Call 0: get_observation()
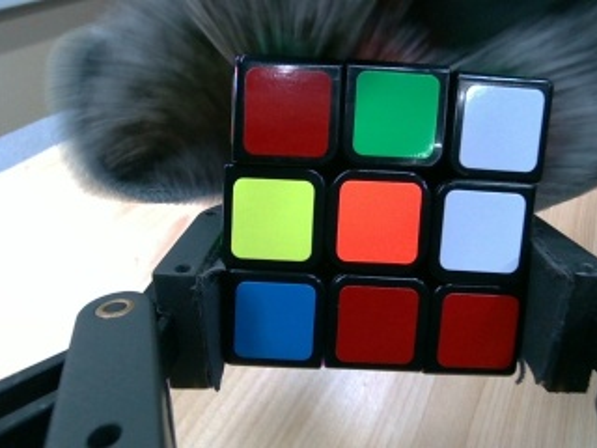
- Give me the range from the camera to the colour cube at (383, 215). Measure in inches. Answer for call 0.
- about 3.1 in
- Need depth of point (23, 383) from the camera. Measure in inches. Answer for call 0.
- about 2.6 in
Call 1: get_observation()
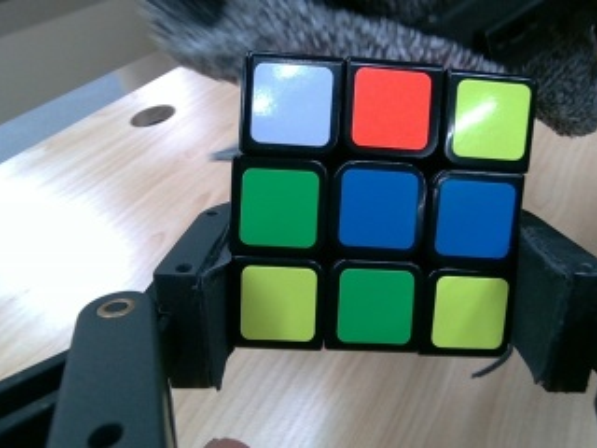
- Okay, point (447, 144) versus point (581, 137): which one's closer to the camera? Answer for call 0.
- point (447, 144)
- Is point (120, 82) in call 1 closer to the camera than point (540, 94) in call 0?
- no
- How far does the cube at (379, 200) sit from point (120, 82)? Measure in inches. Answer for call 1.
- about 78.6 in
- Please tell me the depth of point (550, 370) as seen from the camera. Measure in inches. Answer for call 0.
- about 2.9 in
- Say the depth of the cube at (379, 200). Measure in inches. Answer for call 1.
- about 3.3 in
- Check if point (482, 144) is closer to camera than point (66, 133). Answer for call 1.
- yes
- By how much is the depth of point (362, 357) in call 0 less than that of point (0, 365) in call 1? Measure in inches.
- 5.9 in
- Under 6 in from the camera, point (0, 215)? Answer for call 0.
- no
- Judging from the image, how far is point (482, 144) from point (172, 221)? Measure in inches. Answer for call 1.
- about 10.2 in
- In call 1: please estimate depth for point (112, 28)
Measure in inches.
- about 61.9 in
